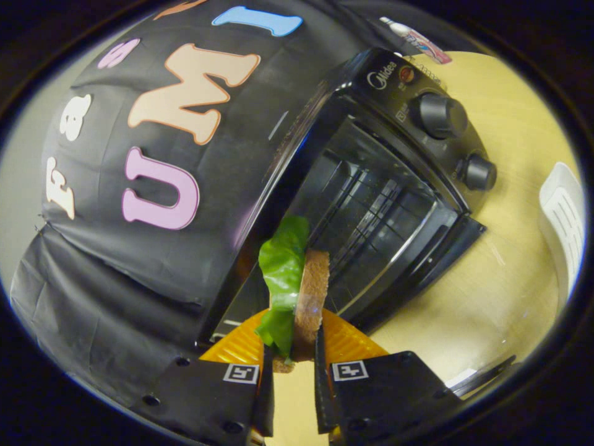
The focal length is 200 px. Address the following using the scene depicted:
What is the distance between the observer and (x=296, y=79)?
1.423ft

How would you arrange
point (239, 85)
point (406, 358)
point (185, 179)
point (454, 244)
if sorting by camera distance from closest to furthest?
1. point (406, 358)
2. point (454, 244)
3. point (239, 85)
4. point (185, 179)

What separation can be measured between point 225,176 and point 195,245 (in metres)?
0.322

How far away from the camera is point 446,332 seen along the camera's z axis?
0.129 metres

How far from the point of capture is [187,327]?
2.267 feet

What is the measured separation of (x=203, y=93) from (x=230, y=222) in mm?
485

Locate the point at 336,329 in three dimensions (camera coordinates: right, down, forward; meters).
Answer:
(0.021, 0.065, 0.093)

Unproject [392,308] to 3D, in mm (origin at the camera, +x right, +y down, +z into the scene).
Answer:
(101, 101, 178)

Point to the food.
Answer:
(298, 292)

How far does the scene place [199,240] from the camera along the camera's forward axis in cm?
67.3

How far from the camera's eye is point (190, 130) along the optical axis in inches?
18.01

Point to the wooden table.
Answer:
(512, 260)

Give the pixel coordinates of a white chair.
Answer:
[565, 217]

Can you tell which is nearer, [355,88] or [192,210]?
[355,88]

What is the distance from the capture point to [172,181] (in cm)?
53.5

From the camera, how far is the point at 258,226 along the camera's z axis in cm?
10.3

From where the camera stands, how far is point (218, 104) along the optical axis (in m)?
0.432

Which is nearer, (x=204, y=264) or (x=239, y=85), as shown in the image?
(x=239, y=85)

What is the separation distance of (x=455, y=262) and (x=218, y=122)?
0.606 metres

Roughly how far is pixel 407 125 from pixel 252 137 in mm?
512
